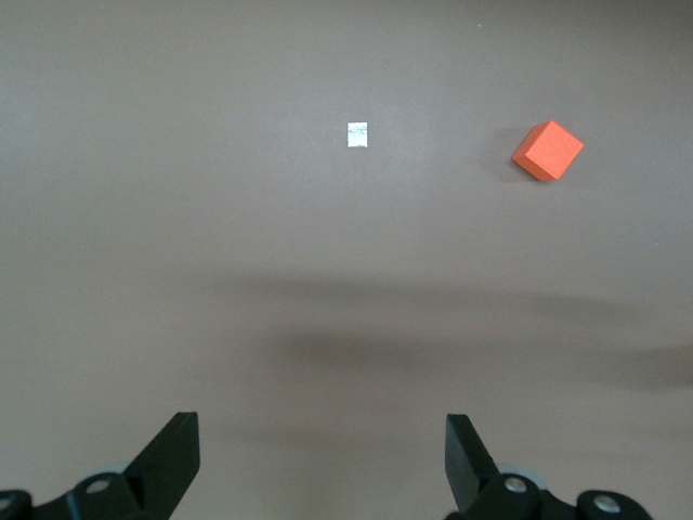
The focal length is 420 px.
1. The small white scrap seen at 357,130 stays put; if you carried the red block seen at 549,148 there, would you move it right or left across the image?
Left
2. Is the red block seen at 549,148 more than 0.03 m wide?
Yes
